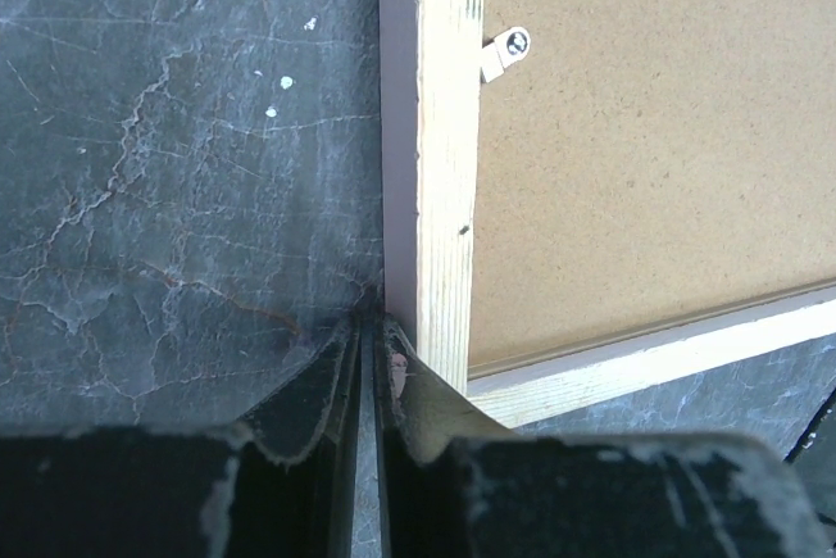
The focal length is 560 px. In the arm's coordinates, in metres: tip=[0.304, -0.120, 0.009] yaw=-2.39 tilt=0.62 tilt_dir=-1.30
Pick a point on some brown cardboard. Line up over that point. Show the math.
Brown cardboard: at (693, 182)
Spot straight below the gripper: (362, 321)
Gap right in the image ~ 0.107 m
Gap up in the image ~ 0.031 m
Image right, in the arm's axes = (cos(yaw), sin(yaw)) = (cos(-2.39), sin(-2.39)) = (-0.731, -0.683)
Image up, in the arm's axes = (-sin(yaw), cos(yaw)) = (0.683, -0.731)
Move = gap right * image right + gap up * image up = 0.107 * (-0.731, -0.683) + 0.031 * (0.683, -0.731) = (-0.057, -0.096) m
New position = tip + move = (0.304, -0.120) + (-0.057, -0.096) = (0.247, -0.216) m
Distance to move = sqrt((-0.057)**2 + (-0.096)**2) = 0.112 m
Lined up before the move (within 0.02 m)? 0.112 >= 0.02, so no
